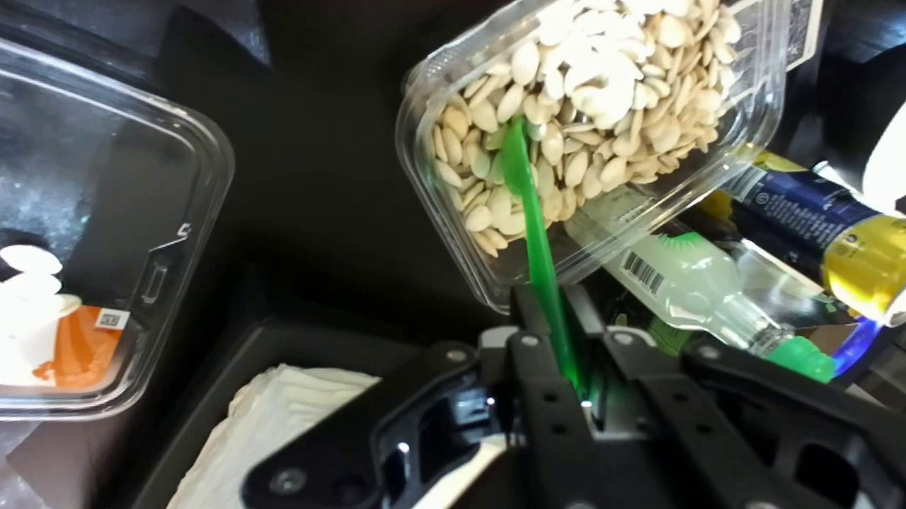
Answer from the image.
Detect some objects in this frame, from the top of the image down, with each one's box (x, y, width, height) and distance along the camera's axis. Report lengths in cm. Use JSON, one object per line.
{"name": "clear plastic container", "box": [396, 0, 394, 312], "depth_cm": 26.8}
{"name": "clear plastic container", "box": [0, 40, 234, 379], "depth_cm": 21.7}
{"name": "pumpkin seed", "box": [511, 42, 29, 44], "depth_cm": 21.7}
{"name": "pumpkin seed", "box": [470, 100, 29, 33], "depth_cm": 22.5}
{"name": "pumpkin seed", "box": [432, 125, 17, 37], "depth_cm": 22.9}
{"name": "pumpkin seed", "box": [442, 127, 21, 38], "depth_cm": 22.8}
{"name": "pumpkin seed", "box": [570, 131, 34, 15], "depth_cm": 25.6}
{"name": "pumpkin seed", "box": [563, 151, 26, 36], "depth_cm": 26.2}
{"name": "blue and yellow can", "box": [699, 152, 207, 175], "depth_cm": 30.9}
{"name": "pumpkin seed", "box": [435, 160, 28, 28], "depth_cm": 23.6}
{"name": "pumpkin seed", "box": [486, 186, 26, 40], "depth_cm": 25.4}
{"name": "pumpkin seed", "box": [464, 205, 27, 27], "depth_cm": 25.4}
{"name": "clear plastic bottle", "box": [600, 221, 235, 161], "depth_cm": 26.5}
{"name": "black tray", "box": [100, 274, 318, 235], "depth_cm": 24.2}
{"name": "orange and white packet", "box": [0, 305, 129, 85], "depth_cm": 24.6}

